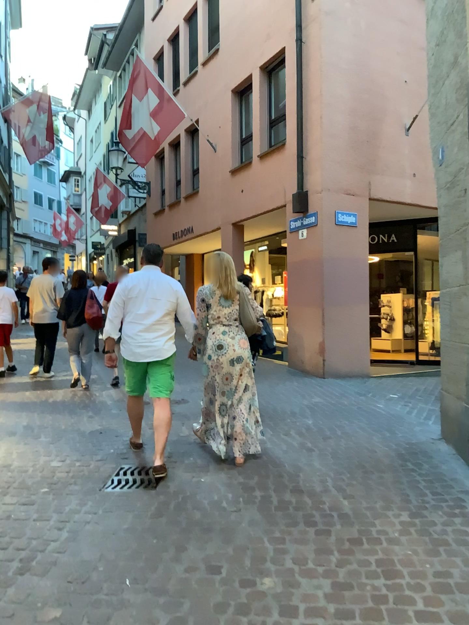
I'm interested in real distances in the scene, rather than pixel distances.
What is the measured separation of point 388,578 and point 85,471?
2.37 metres

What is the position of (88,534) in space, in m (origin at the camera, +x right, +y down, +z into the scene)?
(-0.81, 1.28, 2.91)

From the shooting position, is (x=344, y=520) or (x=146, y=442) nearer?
(x=344, y=520)

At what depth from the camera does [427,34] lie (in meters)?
4.28

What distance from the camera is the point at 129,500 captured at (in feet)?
11.0

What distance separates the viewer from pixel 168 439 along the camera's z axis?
4684 millimetres

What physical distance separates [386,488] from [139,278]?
233 cm

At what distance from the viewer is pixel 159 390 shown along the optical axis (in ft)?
13.1

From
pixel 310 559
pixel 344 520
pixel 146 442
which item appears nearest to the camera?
pixel 310 559

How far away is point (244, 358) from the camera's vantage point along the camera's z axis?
4117mm

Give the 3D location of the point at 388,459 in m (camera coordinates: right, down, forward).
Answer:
(1.20, 1.19, 4.04)

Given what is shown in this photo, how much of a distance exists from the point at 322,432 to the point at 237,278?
1.67 m

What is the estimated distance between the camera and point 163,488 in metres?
3.56

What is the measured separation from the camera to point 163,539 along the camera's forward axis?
2.82 meters

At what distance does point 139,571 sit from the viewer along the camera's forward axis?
2.52 meters

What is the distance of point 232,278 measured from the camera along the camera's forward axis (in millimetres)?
4215

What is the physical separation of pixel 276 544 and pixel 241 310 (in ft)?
6.20

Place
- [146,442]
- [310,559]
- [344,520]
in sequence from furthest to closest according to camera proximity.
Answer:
1. [146,442]
2. [344,520]
3. [310,559]

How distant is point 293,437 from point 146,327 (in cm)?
171

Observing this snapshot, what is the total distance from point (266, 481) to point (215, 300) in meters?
1.42

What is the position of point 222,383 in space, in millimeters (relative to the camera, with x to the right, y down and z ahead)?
(-89, 616, 4133)
